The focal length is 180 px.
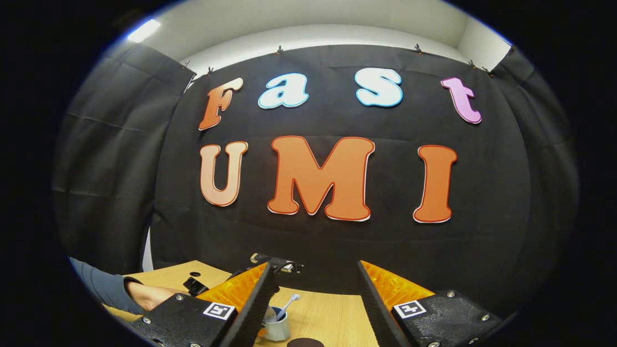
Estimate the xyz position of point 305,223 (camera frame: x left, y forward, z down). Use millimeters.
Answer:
(11, 614, 203)

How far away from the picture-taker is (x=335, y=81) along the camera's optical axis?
0.715 m

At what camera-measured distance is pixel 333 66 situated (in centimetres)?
74.5

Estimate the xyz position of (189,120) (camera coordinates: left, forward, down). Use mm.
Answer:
(814, 986, -430)

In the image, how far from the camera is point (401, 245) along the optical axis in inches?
19.43

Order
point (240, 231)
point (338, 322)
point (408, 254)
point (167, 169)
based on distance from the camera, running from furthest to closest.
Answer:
point (167, 169)
point (240, 231)
point (408, 254)
point (338, 322)

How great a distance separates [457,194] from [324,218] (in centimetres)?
49.2

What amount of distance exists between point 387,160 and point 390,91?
351 millimetres

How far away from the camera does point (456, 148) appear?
48.4 centimetres

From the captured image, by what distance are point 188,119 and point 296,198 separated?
3.385 feet

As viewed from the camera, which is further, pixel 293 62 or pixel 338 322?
pixel 293 62

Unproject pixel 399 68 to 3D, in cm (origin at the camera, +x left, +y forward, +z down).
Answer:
(-42.2, 62.6, -57.7)

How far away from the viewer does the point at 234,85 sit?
37.79 inches

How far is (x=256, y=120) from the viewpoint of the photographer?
793mm

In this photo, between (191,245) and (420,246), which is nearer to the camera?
(420,246)

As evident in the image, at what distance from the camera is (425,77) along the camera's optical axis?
57.3cm

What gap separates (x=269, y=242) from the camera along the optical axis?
2.134 ft

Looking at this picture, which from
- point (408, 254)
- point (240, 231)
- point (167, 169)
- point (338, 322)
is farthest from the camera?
point (167, 169)

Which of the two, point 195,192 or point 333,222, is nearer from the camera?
point 333,222

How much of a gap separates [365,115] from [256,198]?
566 millimetres

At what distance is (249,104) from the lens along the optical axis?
2.779 ft

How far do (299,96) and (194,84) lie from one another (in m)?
1.159

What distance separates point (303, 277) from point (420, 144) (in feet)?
2.325
